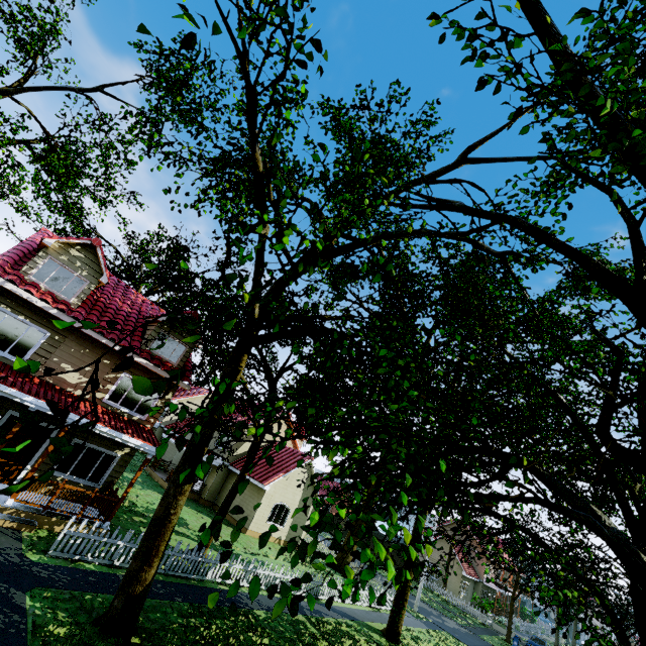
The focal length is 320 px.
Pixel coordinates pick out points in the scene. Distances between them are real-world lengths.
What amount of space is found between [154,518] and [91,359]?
7670 millimetres

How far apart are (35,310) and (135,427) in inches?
232

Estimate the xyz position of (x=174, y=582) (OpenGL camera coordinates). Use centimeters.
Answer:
(-535, -935, -1162)

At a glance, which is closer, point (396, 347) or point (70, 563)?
point (396, 347)

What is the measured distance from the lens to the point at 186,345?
634 inches

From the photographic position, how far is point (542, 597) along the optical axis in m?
8.60

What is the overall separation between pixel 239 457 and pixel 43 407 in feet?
64.0

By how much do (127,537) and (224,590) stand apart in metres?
4.75

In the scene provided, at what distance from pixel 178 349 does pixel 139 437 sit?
173 inches

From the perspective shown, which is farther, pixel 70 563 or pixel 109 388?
pixel 109 388

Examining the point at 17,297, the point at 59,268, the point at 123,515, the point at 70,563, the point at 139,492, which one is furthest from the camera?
the point at 139,492

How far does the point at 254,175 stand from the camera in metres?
6.41

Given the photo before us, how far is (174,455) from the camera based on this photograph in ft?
111

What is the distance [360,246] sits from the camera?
13164 mm

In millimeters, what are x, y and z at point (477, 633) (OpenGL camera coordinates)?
(13963, -27972, -29109)

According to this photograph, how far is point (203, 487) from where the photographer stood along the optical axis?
26562 mm

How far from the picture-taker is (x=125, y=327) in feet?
48.6

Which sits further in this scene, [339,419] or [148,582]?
[148,582]

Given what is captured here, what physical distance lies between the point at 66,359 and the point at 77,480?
488cm

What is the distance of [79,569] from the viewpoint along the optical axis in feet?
31.7

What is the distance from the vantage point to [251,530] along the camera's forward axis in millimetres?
23016

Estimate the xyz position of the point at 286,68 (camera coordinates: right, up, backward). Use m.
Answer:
(-0.47, 3.23, -4.10)

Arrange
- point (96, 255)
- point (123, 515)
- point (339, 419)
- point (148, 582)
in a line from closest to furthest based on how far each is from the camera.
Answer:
1. point (339, 419)
2. point (148, 582)
3. point (96, 255)
4. point (123, 515)
